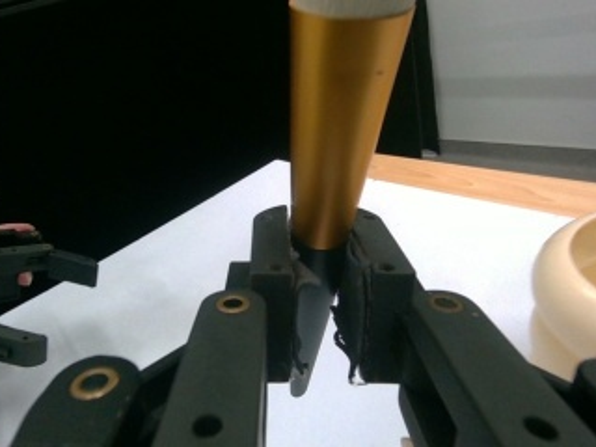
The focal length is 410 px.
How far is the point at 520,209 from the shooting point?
38.1 centimetres

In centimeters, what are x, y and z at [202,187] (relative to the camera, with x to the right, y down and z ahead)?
(-29.3, -11.0, 121.6)

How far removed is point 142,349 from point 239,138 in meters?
0.993

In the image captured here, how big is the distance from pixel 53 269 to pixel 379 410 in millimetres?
269

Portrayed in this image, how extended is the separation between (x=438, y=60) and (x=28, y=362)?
1854mm

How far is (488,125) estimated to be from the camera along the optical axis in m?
1.744

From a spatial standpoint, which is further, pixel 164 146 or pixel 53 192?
pixel 164 146

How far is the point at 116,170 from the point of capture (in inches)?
40.51

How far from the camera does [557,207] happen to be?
399 millimetres

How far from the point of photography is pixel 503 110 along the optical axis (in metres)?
1.668

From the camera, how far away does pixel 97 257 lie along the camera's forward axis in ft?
3.448

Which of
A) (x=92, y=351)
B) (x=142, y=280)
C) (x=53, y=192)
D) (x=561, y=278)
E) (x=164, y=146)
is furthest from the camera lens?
(x=164, y=146)

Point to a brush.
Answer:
[339, 120]

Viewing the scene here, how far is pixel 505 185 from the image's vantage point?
18.02 inches

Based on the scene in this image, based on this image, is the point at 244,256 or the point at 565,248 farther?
the point at 244,256

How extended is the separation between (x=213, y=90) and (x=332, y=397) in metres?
1.066

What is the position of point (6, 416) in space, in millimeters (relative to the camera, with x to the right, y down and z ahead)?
(-238, 157, 315)

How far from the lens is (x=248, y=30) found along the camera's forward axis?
119.4 cm
